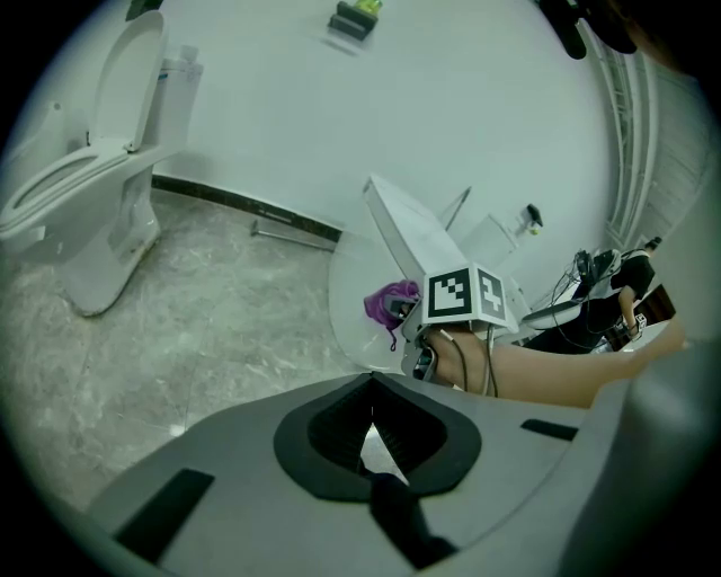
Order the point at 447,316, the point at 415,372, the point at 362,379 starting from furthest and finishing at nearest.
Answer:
the point at 415,372 → the point at 447,316 → the point at 362,379

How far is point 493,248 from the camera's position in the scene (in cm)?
89.4

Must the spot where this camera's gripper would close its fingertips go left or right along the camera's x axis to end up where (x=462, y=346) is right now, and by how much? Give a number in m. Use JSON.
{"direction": "right", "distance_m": 0.107}

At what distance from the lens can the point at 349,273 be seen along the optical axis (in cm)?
64.9

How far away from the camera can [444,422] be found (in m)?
0.05

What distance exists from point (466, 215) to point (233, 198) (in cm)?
153.5

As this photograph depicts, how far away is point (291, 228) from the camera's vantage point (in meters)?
0.97

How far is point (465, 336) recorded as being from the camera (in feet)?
0.62

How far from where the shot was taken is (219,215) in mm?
715

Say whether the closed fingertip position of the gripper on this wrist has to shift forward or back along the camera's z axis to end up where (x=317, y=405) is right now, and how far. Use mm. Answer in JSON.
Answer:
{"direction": "back", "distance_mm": 42}

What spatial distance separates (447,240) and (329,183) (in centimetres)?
68.3

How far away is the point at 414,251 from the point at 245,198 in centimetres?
99.8

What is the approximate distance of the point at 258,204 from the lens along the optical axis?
82.9 cm

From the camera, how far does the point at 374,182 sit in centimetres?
57.5

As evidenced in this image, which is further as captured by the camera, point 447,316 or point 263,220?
point 263,220

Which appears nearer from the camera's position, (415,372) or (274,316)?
(415,372)

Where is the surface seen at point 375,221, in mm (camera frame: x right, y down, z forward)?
(28, -209, 496)

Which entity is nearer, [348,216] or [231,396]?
[231,396]

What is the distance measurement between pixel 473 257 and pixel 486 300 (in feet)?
3.11

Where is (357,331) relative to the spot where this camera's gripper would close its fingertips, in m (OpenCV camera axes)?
(-0.040, 0.097, 0.493)

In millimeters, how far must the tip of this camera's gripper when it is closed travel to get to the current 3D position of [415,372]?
133

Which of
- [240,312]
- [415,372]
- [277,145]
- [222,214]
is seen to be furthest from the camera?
[222,214]

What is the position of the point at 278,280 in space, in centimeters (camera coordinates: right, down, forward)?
(-39.1, -4.5, 71.1)

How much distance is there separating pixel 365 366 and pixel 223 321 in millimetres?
551

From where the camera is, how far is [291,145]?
645 millimetres

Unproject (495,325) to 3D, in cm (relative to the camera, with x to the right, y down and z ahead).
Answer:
(14.4, 3.9, 16.4)

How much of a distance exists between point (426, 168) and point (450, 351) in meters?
1.03
